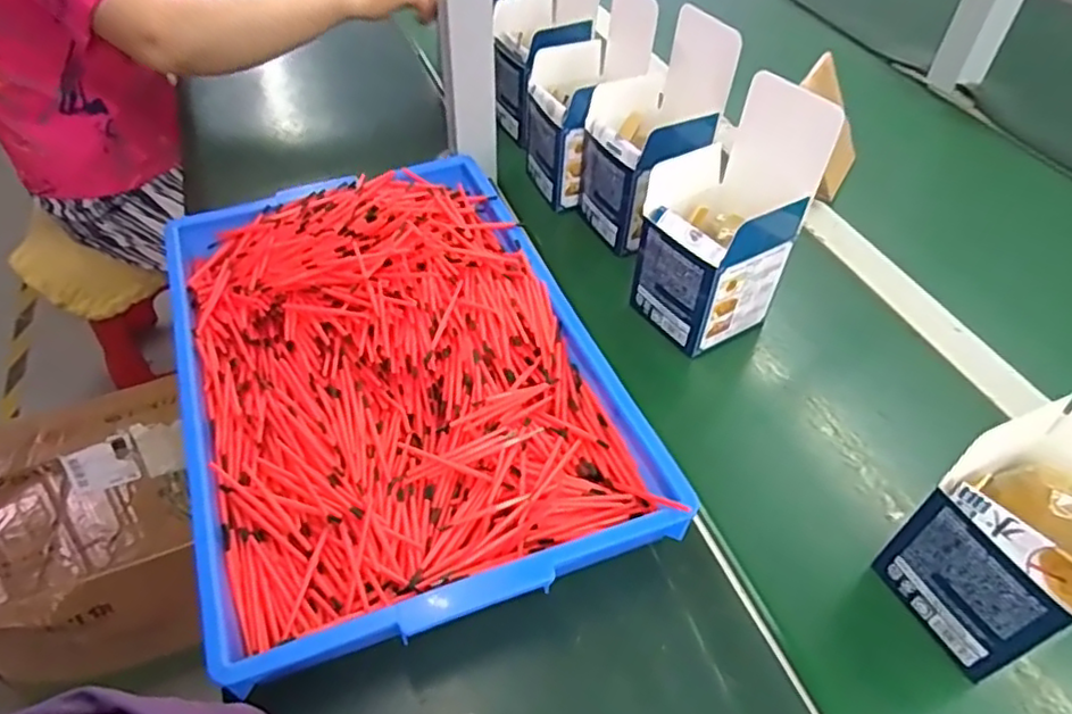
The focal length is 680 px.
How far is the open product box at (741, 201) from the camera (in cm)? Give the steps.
Edges: (778, 76), (670, 339)
Actual size ≈ 21.7 cm
Size in the image = √((778 − 670)² + (339 − 76)²) = 284 px
Depth = focal length × actual size ÷ size in the image = 680 × 21.7 ÷ 284 = 52.0 cm
